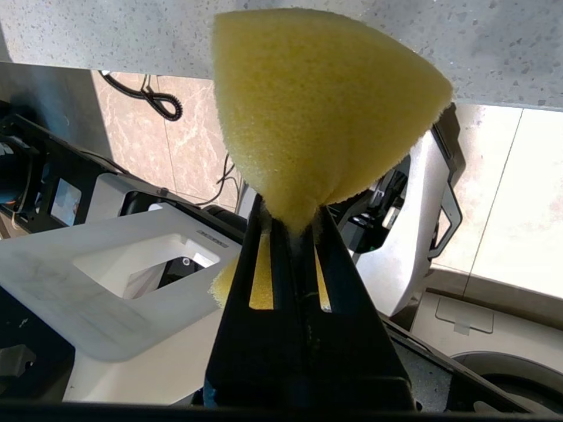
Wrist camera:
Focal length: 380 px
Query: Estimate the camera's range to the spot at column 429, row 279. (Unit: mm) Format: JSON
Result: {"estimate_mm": 1284}
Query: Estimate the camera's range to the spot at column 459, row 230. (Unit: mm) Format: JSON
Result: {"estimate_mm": 1163}
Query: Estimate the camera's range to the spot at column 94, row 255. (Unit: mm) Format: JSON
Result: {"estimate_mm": 288}
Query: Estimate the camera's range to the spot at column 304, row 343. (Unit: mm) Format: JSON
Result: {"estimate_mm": 77}
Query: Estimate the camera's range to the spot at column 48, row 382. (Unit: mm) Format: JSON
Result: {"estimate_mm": 186}
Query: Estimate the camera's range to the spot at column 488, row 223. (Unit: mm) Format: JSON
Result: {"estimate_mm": 1120}
